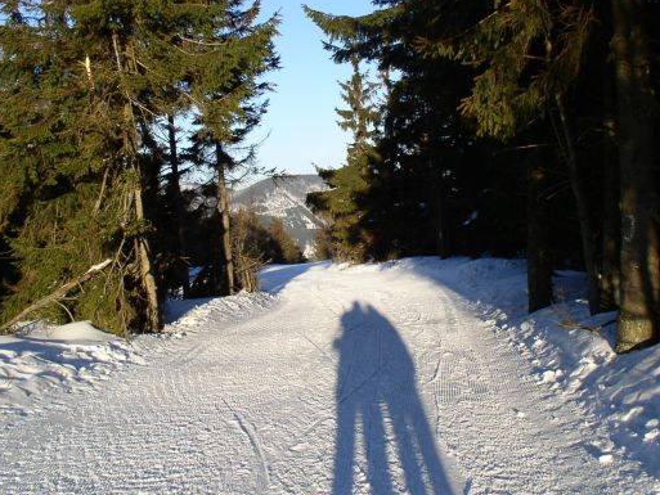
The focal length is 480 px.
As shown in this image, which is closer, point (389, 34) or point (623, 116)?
point (623, 116)

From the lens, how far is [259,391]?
20.2 feet

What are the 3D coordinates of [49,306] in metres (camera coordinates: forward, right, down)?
(10.52, -6.08, 1.28)

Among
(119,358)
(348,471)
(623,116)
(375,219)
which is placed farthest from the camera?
(375,219)

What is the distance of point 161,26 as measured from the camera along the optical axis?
9974 mm

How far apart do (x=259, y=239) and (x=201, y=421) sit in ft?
158

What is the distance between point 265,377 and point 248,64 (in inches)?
283

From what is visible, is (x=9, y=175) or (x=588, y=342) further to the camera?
(x=9, y=175)

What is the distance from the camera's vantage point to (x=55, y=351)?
797 centimetres

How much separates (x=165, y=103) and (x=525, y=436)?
30.1ft

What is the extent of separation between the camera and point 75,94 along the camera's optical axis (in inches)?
387

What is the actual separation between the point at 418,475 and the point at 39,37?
10.3m

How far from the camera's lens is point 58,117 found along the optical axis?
9573 millimetres

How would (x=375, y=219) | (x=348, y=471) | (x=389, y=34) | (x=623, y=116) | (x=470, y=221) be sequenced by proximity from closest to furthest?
(x=348, y=471)
(x=623, y=116)
(x=389, y=34)
(x=470, y=221)
(x=375, y=219)

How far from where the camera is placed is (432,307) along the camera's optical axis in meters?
12.0

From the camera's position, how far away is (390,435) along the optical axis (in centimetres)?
455

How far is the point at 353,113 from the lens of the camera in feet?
92.6

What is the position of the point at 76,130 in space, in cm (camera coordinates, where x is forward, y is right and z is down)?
(961, -506, -234)

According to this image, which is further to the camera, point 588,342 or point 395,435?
point 588,342

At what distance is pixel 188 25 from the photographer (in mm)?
10151

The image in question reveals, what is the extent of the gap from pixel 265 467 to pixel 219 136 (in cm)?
809

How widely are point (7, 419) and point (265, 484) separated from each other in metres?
3.42

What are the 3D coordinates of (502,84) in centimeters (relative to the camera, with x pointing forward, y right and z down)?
(602, 219, -208)
